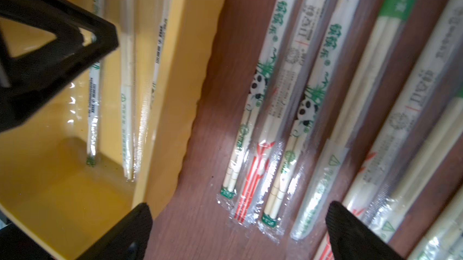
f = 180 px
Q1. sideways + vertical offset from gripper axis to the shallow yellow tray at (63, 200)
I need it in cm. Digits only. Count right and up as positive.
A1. -16, -5

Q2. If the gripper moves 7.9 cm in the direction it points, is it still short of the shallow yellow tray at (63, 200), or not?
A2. nope

